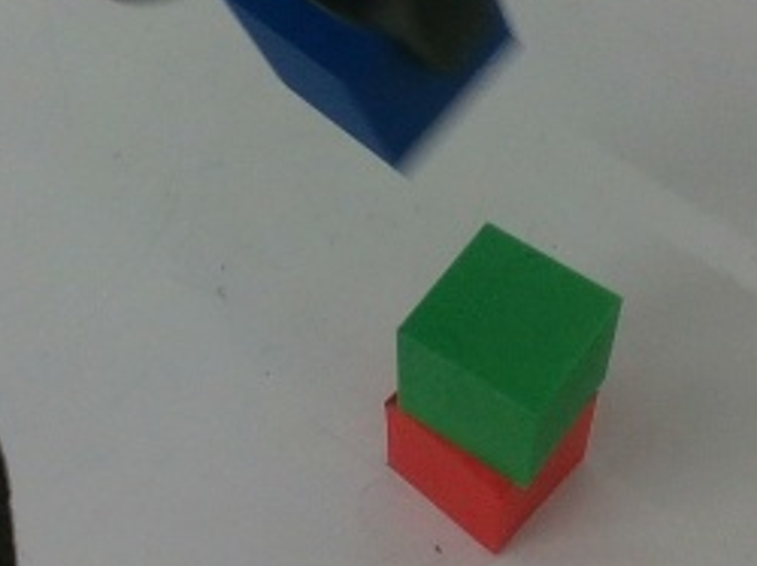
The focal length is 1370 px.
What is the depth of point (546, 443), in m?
0.416
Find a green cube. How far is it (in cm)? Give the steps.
Pixel: (507, 337)
Endpoints: (448, 436), (560, 263)
Apparent size = √((560 - 448)² + (436 - 263)²) = 206 px
Physical size ≈ 6.5 cm
Distance = focal length · physical size / apparent size = 1370 · 6.5 / 206 = 43.2 cm
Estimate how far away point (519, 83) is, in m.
0.591
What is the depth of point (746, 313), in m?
0.525
